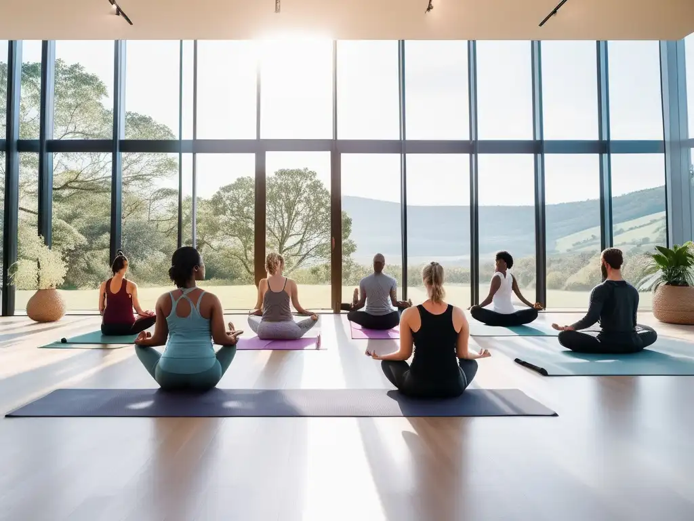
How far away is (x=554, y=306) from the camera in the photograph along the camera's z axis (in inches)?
310

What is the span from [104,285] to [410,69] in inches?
228

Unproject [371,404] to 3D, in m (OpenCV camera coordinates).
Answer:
(0.14, 0.87, 2.81)

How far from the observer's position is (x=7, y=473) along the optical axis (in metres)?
1.90

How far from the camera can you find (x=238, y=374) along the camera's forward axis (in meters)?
3.61

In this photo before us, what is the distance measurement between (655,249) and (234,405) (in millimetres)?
7206

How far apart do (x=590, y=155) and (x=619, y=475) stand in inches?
283

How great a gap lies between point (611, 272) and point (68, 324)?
6.61 meters

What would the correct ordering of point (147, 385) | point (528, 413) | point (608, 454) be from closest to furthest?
1. point (608, 454)
2. point (528, 413)
3. point (147, 385)

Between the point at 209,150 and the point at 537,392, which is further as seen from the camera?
the point at 209,150

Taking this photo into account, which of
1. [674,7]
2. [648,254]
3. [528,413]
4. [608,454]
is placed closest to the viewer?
[608,454]

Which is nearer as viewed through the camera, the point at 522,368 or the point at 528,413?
the point at 528,413

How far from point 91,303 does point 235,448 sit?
21.2ft

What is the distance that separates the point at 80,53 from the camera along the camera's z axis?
7742mm

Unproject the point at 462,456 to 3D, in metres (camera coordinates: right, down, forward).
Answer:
(0.51, 0.87, 2.08)

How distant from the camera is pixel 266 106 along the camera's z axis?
25.7 feet

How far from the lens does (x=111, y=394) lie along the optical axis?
3.01m

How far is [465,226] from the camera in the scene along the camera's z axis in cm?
782

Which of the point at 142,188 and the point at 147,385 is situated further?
the point at 142,188

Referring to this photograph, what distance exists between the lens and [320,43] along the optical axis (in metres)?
7.78

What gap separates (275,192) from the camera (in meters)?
7.85

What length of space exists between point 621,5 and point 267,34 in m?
3.64

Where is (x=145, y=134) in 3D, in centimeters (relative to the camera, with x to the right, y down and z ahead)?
(-335, -209, 775)
